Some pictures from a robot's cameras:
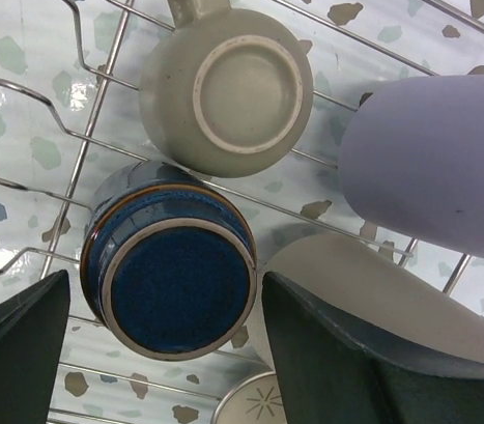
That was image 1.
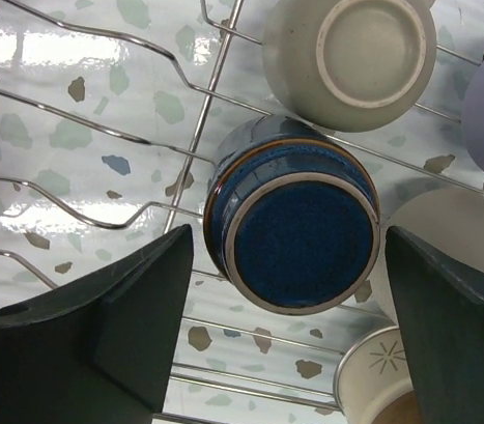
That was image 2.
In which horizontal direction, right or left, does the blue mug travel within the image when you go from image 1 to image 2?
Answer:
Right
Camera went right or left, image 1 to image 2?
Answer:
Left
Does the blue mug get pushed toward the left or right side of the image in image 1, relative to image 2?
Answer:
Left
